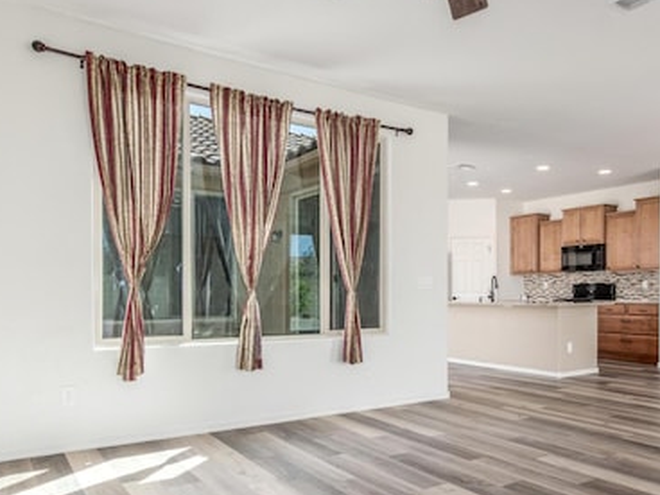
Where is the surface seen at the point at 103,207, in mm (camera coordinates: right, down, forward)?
(-1500, -255, 4065)

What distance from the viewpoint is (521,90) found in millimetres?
5172

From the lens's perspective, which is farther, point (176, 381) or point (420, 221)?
point (420, 221)

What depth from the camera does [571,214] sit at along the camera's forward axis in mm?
9708

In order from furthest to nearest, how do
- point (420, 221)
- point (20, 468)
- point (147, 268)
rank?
1. point (420, 221)
2. point (147, 268)
3. point (20, 468)

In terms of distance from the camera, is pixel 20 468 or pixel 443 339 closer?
pixel 20 468

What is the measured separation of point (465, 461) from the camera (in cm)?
348

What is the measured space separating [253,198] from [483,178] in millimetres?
5289

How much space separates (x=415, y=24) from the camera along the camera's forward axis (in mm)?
4000

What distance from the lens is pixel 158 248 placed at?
4276 millimetres

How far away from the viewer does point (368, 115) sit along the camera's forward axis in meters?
5.36

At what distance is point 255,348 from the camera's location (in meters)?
4.45

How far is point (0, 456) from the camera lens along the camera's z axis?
3.63 m

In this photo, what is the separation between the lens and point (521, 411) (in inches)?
194

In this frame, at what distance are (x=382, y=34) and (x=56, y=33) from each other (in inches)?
83.2

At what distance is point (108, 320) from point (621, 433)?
379 centimetres

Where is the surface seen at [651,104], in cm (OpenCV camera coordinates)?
(302, -133, 539)

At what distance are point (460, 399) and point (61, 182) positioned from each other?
3878 millimetres

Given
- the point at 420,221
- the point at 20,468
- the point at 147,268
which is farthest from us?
the point at 420,221

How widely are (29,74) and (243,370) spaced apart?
240 centimetres

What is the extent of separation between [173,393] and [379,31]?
2.91 meters

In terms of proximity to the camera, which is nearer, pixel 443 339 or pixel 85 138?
pixel 85 138

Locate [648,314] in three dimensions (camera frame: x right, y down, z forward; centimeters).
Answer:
(463, 97, 811)
